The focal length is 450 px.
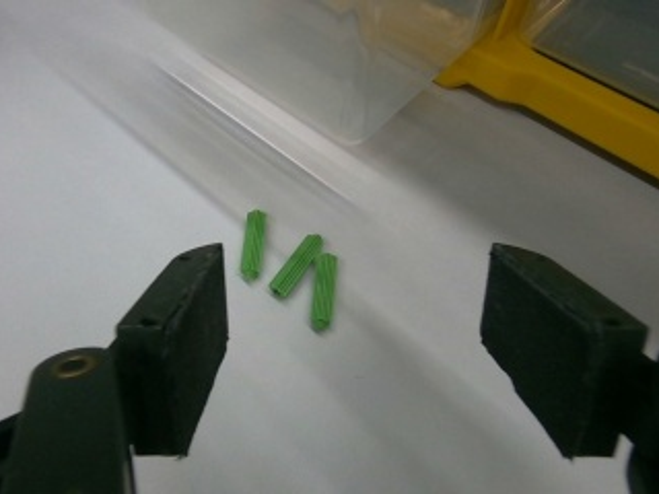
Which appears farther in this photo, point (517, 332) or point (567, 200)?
point (567, 200)

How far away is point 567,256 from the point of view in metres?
0.155

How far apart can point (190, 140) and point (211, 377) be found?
123mm

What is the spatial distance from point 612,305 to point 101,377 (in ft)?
0.257

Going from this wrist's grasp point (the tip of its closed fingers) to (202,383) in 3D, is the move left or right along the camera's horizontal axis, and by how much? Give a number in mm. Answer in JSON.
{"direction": "left", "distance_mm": 28}

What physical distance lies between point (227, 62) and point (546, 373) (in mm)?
186

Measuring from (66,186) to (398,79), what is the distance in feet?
0.421

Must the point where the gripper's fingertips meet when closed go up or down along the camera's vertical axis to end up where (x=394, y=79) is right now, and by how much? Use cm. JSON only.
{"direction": "up", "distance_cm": 5.7}

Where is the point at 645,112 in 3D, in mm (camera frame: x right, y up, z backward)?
(110, 47, -158)

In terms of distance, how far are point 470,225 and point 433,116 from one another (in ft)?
0.181

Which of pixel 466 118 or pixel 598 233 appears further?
pixel 466 118

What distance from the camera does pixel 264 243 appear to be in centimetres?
15.6

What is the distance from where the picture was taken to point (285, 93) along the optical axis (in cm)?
19.5

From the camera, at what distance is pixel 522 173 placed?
173 mm

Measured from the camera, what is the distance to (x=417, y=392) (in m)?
0.131

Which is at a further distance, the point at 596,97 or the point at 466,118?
the point at 466,118

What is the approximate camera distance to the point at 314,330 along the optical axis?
0.140 metres

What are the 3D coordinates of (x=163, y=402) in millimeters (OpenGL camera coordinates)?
(-24, -23, -65)

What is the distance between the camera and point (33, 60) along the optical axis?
8.08 inches

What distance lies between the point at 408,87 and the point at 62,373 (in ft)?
0.430

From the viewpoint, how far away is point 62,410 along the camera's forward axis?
0.054 meters

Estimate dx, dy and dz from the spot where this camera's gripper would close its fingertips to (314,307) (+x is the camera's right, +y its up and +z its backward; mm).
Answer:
(-10, -13, -30)

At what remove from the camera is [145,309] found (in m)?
0.068

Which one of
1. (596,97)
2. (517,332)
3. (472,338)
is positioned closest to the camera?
(517,332)

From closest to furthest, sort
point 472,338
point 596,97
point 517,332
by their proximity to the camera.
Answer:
point 517,332 < point 472,338 < point 596,97

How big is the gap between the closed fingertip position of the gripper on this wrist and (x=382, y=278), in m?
0.039

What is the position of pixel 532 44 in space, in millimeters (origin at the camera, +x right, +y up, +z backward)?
(78, 78, -173)
